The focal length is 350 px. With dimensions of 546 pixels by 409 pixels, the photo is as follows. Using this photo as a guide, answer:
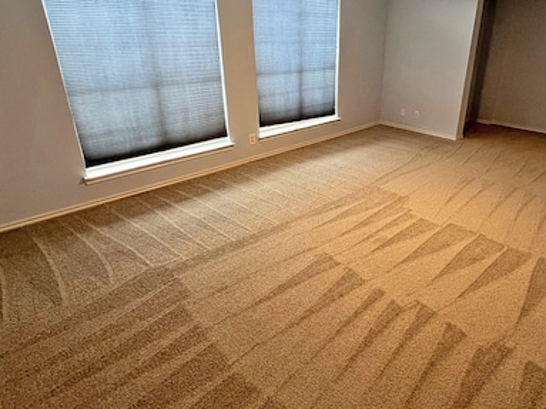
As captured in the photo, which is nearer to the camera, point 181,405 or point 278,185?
point 181,405

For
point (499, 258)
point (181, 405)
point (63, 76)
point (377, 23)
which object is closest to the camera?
point (181, 405)

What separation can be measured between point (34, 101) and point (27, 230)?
98cm

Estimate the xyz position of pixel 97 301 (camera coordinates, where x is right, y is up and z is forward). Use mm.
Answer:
(-980, -550, 2267)

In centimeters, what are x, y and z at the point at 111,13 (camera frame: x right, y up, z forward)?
(-127, 158, 300)

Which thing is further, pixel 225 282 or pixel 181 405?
pixel 225 282

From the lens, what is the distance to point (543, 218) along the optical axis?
8.91 feet

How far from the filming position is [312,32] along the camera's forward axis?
14.3 ft

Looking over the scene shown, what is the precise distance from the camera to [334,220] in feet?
9.59

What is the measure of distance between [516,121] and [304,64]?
3847 mm

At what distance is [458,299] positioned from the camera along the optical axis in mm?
2001

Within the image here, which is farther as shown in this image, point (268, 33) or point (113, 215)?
point (268, 33)

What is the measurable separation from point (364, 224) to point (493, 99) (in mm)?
4544

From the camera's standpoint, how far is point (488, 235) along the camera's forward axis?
2.56 metres

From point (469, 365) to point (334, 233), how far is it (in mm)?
1335

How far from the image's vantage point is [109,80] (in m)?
3.16

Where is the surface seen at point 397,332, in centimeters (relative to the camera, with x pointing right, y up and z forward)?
(69, -69, 184)

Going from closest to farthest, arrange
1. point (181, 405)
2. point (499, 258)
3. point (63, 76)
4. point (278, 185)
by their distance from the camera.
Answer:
point (181, 405) < point (499, 258) < point (63, 76) < point (278, 185)

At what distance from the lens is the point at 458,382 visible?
1.56 m

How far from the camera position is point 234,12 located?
3542 millimetres

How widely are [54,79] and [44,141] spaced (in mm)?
488

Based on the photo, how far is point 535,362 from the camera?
1596mm

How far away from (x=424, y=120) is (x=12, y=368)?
17.1 ft
